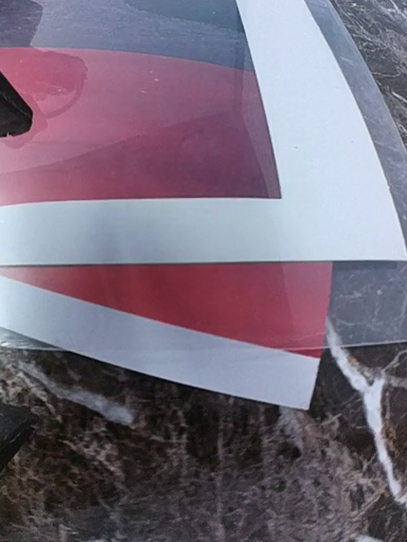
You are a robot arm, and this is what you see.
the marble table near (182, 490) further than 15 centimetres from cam No.
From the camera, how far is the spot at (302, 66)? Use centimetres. 17.0 centimetres.
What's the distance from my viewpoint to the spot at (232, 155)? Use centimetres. 14.0 centimetres.
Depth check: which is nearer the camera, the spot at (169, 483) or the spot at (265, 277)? The spot at (169, 483).
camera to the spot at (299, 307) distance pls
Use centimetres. 11.9 centimetres.
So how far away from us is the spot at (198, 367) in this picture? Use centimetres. 11.0 centimetres.
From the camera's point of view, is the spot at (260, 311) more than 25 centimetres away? No.
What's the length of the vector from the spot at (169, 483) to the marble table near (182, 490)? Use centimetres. 0.5 centimetres.
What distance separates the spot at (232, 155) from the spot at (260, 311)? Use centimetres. 6.4 centimetres.
